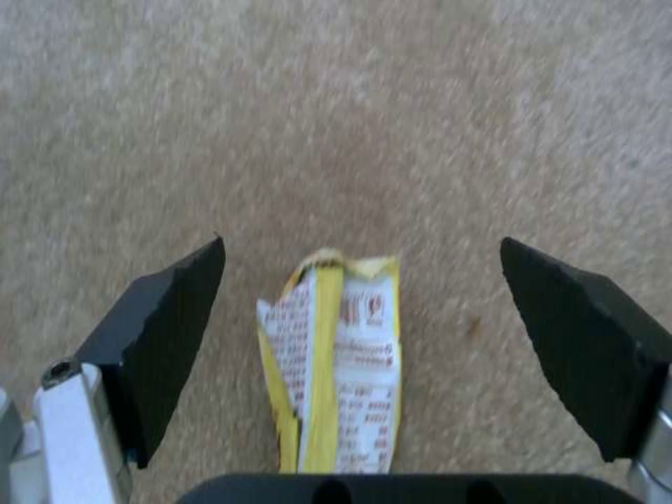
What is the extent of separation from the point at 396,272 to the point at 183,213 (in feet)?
0.416

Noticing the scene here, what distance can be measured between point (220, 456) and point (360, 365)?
0.074 m

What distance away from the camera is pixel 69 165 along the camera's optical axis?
210 mm

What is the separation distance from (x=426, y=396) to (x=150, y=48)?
252mm

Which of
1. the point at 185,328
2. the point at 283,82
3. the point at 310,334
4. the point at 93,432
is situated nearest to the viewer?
the point at 93,432

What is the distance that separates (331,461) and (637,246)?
19.1 cm

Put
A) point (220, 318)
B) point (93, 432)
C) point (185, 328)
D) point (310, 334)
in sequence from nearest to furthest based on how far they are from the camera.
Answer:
point (93, 432), point (185, 328), point (310, 334), point (220, 318)

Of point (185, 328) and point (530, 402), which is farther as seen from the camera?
point (530, 402)

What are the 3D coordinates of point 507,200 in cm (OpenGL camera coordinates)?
(10.0, 2.3, -19.9)

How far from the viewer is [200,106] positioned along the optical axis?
0.738 feet

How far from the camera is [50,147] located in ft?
0.706

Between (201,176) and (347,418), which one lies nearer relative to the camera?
(347,418)

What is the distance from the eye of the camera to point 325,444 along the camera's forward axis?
142 millimetres

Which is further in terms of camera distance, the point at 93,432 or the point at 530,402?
the point at 530,402

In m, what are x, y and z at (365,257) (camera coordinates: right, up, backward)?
(0.016, -0.003, -0.191)

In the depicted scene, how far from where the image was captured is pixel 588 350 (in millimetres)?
85

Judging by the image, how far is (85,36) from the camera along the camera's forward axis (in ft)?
0.808

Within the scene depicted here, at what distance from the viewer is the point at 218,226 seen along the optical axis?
0.648 ft

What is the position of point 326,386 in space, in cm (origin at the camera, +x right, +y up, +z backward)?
(-0.4, -4.3, -14.4)

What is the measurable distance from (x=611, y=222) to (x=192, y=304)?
22.3cm

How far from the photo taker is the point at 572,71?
0.749ft

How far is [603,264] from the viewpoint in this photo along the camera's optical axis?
7.33 inches
